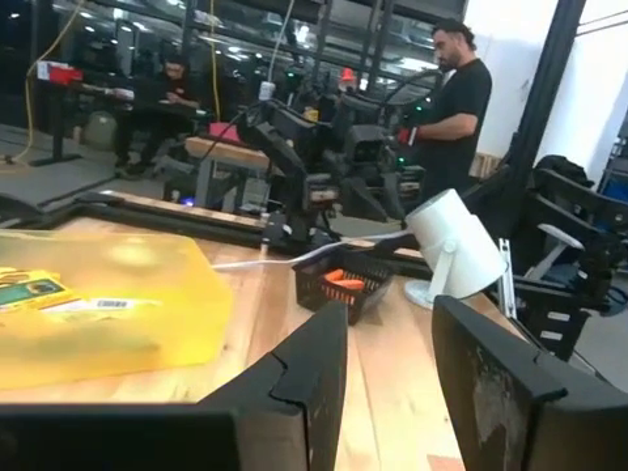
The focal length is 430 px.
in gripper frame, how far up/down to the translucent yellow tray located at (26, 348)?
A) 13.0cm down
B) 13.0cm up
A

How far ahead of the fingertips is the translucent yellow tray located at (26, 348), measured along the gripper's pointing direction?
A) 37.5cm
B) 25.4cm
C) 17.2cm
C

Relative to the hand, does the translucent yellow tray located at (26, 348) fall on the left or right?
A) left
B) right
A

